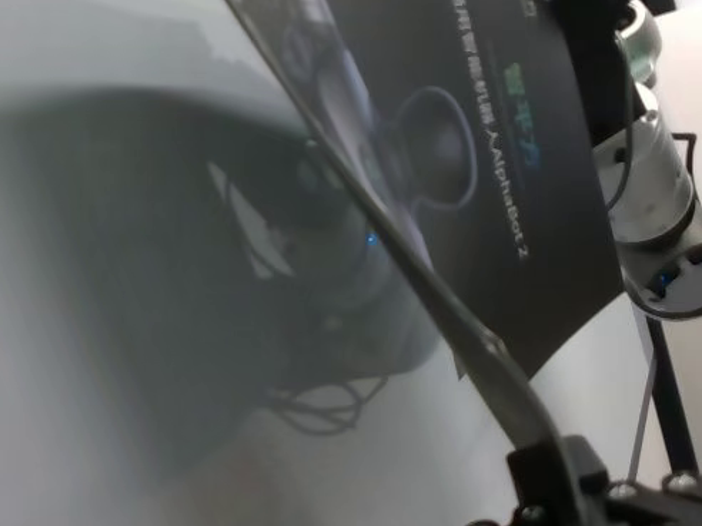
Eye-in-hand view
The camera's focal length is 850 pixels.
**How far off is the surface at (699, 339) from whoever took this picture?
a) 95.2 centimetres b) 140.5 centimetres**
b

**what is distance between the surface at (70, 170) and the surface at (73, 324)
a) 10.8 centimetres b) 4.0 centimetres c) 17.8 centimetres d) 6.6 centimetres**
b

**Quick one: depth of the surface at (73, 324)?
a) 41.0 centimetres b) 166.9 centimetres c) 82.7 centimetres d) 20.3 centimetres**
d

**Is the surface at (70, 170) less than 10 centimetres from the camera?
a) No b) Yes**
a

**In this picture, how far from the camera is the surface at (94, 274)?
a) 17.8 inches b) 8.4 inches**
b

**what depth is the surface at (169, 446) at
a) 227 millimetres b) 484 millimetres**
a

